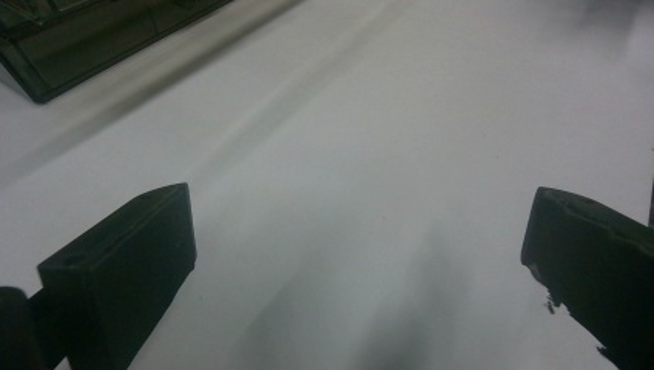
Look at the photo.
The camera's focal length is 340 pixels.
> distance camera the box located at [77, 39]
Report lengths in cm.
17.6 cm
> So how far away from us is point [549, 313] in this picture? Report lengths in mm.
129 mm
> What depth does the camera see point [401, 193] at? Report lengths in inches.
6.2 in
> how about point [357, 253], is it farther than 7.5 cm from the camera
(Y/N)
Y
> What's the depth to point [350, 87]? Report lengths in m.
0.203 m
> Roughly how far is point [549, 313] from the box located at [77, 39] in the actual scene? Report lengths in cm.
25.9 cm
